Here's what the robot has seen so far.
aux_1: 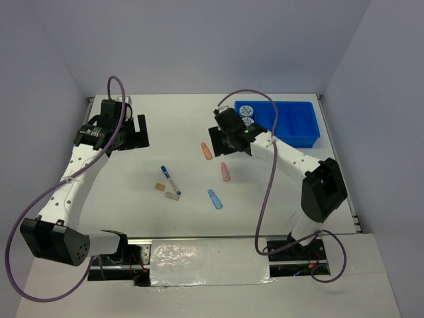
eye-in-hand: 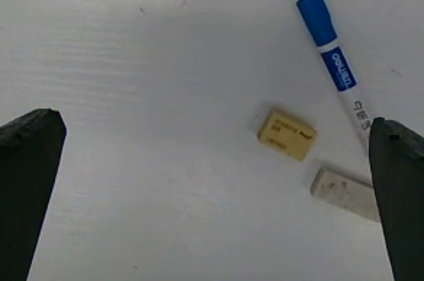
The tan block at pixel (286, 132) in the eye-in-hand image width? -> around 35 millimetres
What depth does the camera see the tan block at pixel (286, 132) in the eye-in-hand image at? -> around 363 millimetres
